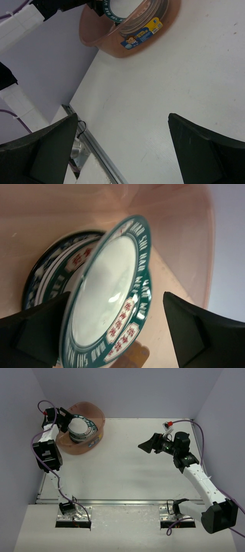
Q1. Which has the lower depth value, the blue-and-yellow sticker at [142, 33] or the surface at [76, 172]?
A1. The blue-and-yellow sticker at [142, 33]

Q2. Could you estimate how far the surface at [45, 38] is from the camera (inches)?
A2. 26.6 inches

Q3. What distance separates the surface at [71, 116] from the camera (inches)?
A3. 5.3 inches

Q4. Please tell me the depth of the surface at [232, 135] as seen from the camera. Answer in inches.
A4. 12.1 inches

